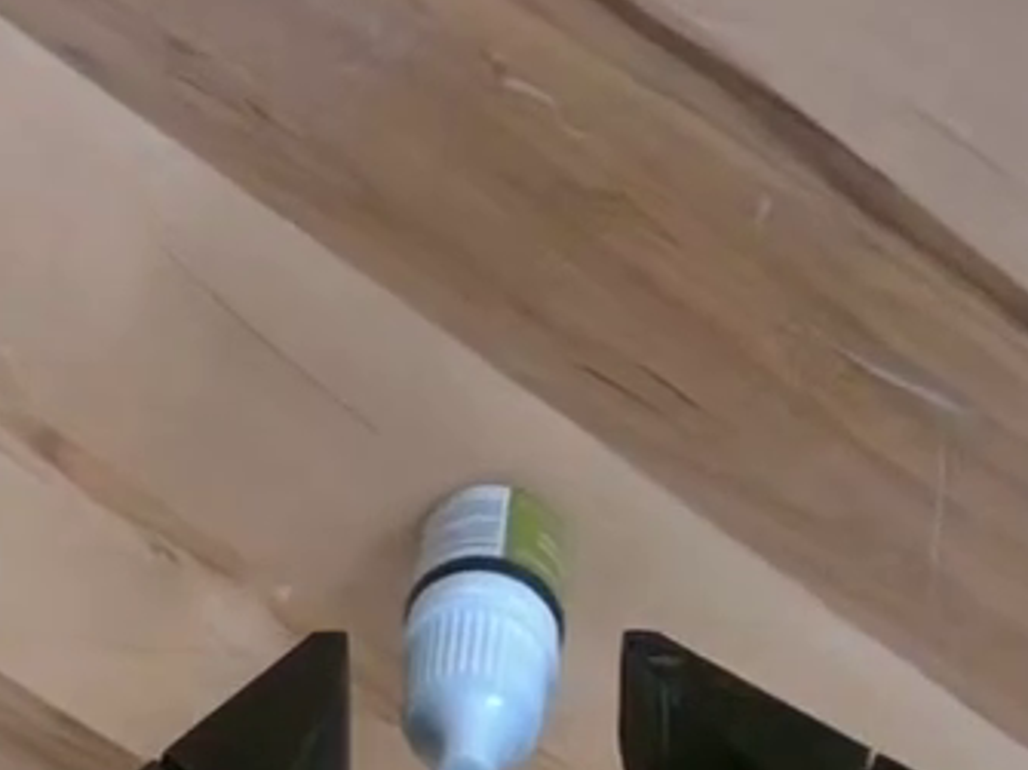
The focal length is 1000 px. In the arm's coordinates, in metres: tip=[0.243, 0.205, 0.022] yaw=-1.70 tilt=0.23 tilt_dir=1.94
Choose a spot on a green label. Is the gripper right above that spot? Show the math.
Green label: at (538, 538)
Where the gripper would land: (488, 669)
Error right in the image: about 0.003 m
Error up in the image: about 0.004 m
Image right, in the arm's axes = (cos(yaw), sin(yaw)) = (cos(-1.70), sin(-1.70)) = (-0.129, -0.992)
Image up, in the arm's axes = (-sin(yaw), cos(yaw)) = (0.992, -0.129)
Move = error right * image right + error up * image up = 0.003 * (-0.129, -0.992) + 0.004 * (0.992, -0.129) = (0.004, -0.003) m
Target = tip + move = (0.243, 0.205) + (0.004, -0.003) = (0.247, 0.202) m
Distance to move = sqrt(0.004^2 + (-0.003)^2) = 0.005 m
Lined up (within 0.02 m)? 0.005 < 0.02, so yes
